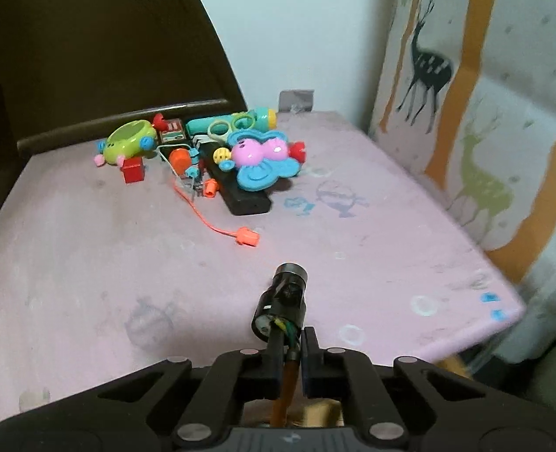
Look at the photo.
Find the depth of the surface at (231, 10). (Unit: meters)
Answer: 0.365 meters
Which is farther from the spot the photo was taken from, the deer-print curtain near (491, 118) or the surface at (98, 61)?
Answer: The surface at (98, 61)
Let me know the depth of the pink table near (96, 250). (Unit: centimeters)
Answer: 23.6 centimeters
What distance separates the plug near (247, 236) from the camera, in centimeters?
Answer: 24.6 centimeters
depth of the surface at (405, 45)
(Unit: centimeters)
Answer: 32.3 centimeters
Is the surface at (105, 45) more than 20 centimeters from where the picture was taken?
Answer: Yes
